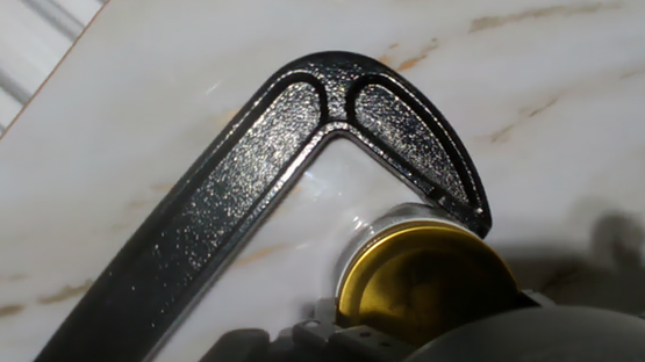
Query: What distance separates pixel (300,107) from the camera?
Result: approximately 27.9 centimeters
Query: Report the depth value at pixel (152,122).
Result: approximately 29.3 centimeters
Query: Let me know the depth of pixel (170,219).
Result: approximately 27.9 centimeters
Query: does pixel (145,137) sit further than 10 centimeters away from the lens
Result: yes
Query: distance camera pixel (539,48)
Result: approximately 28.7 centimeters
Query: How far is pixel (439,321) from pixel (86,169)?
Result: approximately 20.6 centimeters
